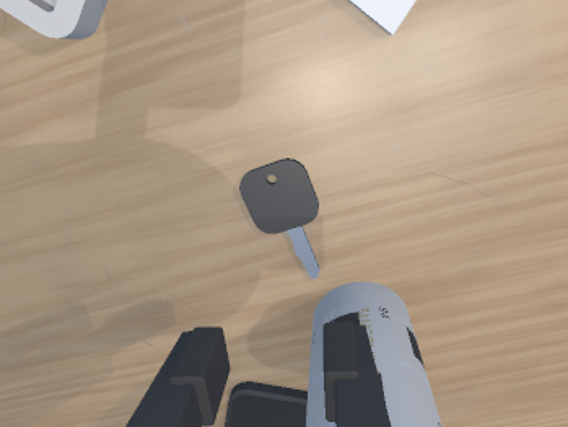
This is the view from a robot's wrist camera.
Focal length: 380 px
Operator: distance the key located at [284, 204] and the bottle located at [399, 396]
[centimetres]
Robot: 8.1
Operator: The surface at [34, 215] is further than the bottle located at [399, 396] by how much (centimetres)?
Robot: 6.3
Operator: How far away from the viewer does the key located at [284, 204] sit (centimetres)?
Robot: 15.1
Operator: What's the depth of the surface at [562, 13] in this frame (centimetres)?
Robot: 11.7
